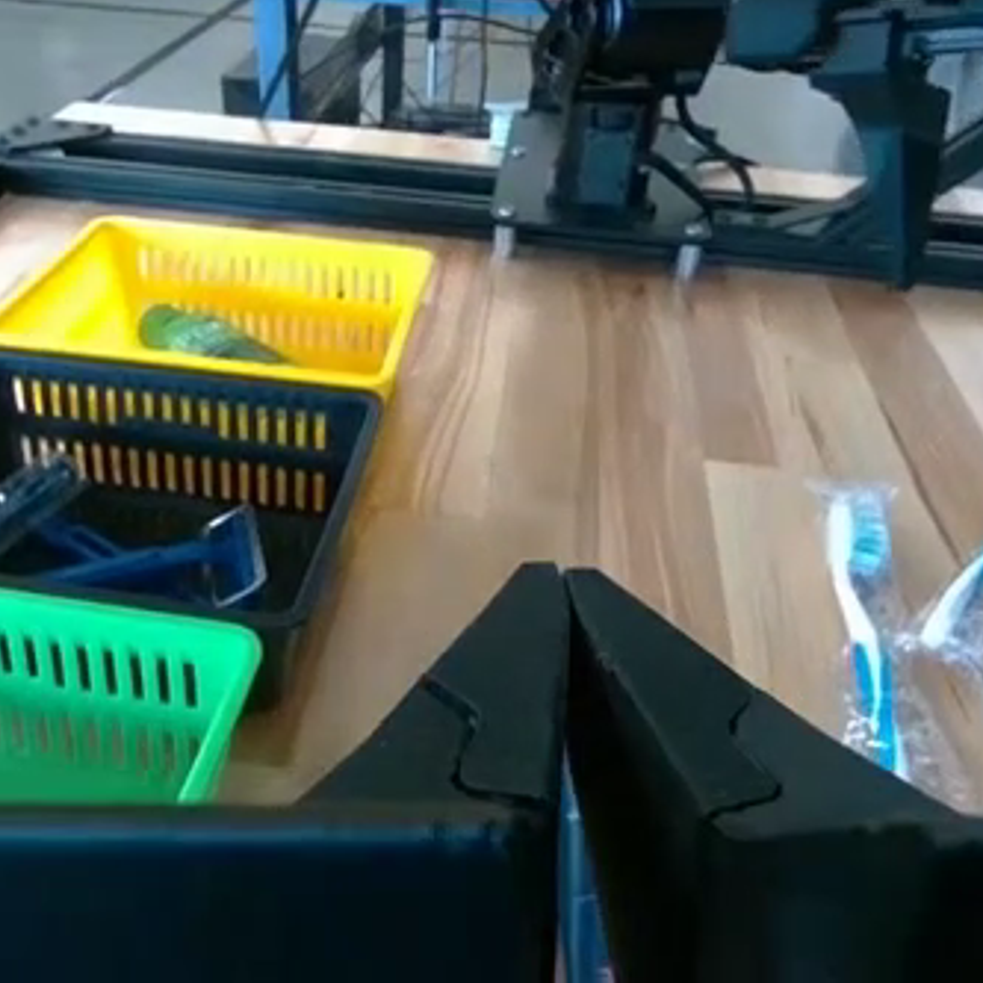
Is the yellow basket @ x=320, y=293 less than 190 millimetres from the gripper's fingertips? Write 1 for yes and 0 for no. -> 0
